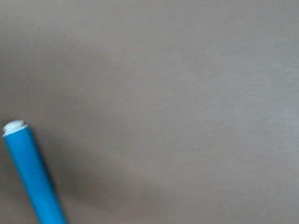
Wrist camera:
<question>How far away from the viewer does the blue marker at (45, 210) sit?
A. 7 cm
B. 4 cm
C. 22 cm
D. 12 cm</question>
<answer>C. 22 cm</answer>
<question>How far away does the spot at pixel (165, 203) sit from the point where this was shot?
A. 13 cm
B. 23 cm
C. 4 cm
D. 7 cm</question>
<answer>B. 23 cm</answer>
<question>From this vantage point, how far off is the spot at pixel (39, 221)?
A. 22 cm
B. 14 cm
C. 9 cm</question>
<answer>A. 22 cm</answer>
